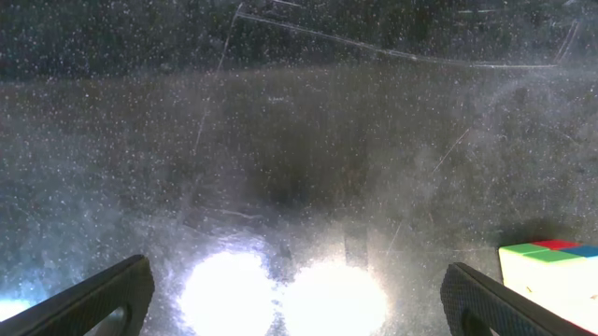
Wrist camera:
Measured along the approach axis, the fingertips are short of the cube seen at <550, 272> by 8cm.
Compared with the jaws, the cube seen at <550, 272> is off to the right.
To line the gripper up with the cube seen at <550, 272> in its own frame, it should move 17cm right and 8cm down.
